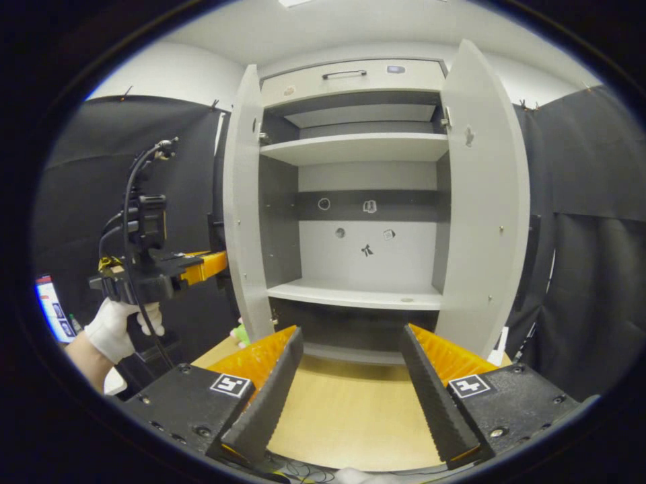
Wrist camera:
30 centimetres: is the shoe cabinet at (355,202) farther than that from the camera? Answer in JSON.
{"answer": true}
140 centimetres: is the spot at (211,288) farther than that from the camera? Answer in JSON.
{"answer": false}
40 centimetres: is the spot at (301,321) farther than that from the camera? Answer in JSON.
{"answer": true}
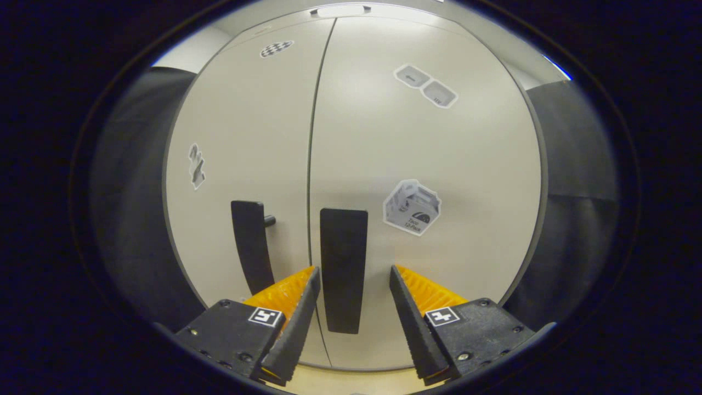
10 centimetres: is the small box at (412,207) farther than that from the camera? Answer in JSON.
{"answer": true}
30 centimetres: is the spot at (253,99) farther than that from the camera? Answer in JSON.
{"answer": false}
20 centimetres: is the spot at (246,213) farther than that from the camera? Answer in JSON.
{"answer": false}
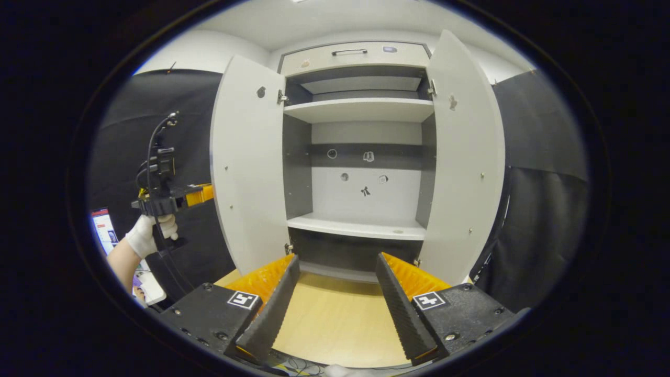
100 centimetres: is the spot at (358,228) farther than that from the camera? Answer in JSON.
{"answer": false}
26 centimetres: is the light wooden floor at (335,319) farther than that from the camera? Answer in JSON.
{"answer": true}
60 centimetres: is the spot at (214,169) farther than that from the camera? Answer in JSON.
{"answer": false}
